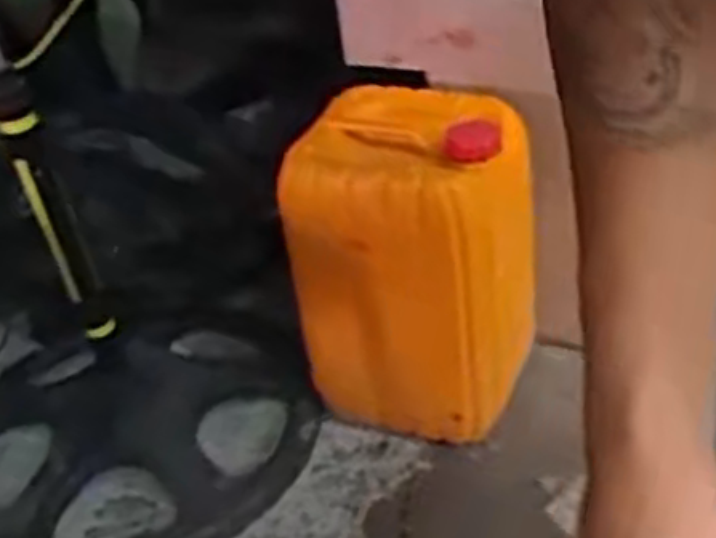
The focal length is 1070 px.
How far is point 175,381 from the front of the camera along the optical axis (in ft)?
4.87

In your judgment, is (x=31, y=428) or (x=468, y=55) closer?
(x=468, y=55)

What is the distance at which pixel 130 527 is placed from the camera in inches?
52.40

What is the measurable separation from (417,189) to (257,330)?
1.695 ft

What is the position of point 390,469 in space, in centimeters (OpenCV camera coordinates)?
(4.1, 25.6, 136.0)

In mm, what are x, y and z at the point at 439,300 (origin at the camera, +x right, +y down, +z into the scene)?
(92, 35, 1209)

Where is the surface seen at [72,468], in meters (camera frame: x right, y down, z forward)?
(-0.364, 0.255, 1.392)

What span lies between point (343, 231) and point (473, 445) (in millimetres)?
363

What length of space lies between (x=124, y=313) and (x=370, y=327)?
43.8 centimetres

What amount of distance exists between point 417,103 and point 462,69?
0.07m

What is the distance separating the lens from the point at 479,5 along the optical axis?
1.22 metres

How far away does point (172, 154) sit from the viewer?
1738mm

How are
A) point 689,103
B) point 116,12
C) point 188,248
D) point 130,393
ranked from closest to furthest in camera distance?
point 689,103 → point 130,393 → point 188,248 → point 116,12

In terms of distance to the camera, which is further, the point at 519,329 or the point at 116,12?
the point at 116,12

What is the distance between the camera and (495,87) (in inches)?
50.68

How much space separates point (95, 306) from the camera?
4.848ft

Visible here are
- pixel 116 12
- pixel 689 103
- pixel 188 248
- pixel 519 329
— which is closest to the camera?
pixel 689 103

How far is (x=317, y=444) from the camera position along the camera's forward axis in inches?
55.19

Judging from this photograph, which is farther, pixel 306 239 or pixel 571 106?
pixel 306 239

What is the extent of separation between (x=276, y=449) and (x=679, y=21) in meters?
1.09

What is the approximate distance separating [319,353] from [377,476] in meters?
0.18

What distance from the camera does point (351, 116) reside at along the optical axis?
1.28 metres

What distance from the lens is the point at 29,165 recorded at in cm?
120.5
